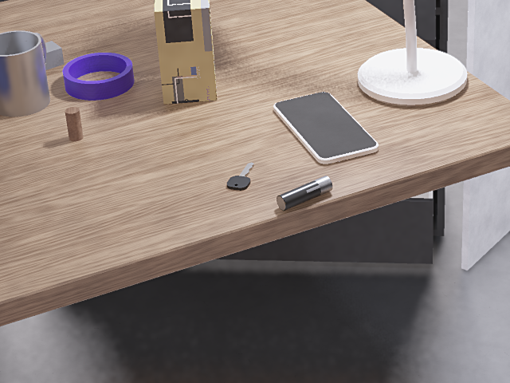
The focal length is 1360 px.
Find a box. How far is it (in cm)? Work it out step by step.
Pixel: (185, 50)
Edge pixels: (159, 52), (213, 48)
Apparent size = sqrt((213 - 159)^2 + (52 - 48)^2) = 54 px
Physical size: about 6.7 cm
Distance from the camera = focal length * physical size / apparent size = 1360 * 6.7 / 54 = 168.7 cm
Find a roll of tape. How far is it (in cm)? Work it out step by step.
Pixel: (98, 86)
Edge pixels: (64, 81), (132, 71)
Apparent size = sqrt((132 - 64)^2 + (81 - 71)^2) = 69 px
Physical size: about 8.8 cm
Distance from the camera = focal length * physical size / apparent size = 1360 * 8.8 / 69 = 173.4 cm
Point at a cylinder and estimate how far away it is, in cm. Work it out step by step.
Pixel: (74, 124)
Edge pixels: (71, 107), (76, 141)
Apparent size = sqrt((76 - 71)^2 + (141 - 107)^2) = 34 px
Physical size: about 4.2 cm
Distance from the camera = focal length * physical size / apparent size = 1360 * 4.2 / 34 = 168.0 cm
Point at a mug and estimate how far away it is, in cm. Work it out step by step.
Pixel: (22, 73)
Edge pixels: (25, 31), (25, 115)
Apparent size = 115 - 31 = 84 px
Physical size: about 11.0 cm
Distance from the camera = focal length * physical size / apparent size = 1360 * 11.0 / 84 = 178.1 cm
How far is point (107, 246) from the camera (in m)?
1.45
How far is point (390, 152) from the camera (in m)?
1.59
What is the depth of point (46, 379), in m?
2.51
